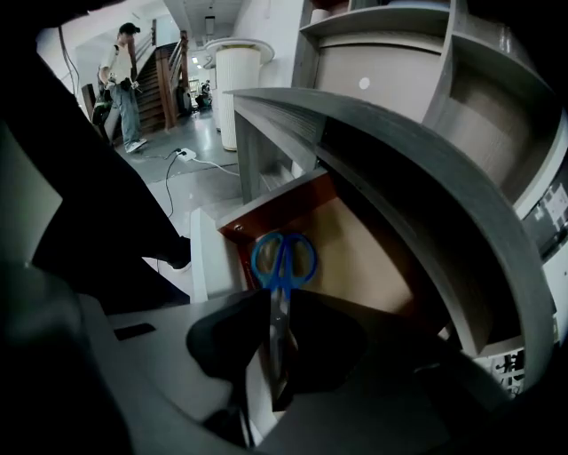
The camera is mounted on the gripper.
> Can the camera see the open drawer right now?
yes
> If I'm looking through this camera, how far away is the point at (371, 283)?
12.3cm
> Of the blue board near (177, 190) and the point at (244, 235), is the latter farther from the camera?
can't see any blue board
